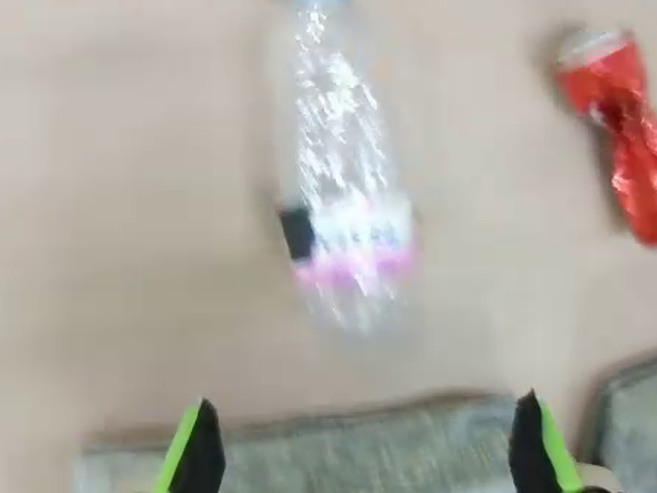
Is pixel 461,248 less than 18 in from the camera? yes
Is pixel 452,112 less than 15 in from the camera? yes
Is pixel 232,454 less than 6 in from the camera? no
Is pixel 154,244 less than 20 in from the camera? yes
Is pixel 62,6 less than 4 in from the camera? no
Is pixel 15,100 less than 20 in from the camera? yes
